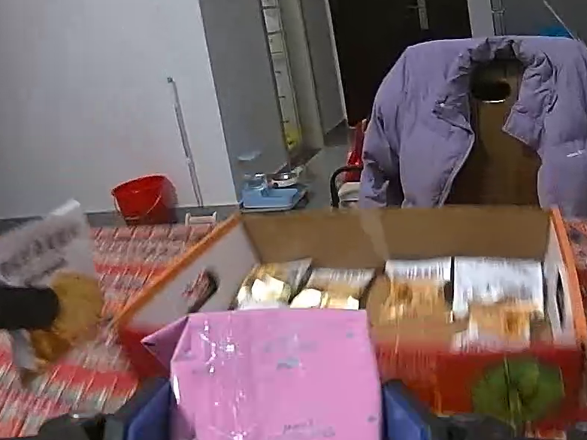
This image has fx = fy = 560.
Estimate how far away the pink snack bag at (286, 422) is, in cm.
12.7
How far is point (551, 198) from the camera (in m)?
1.057
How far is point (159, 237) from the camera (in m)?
0.772
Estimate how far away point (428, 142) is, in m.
1.187
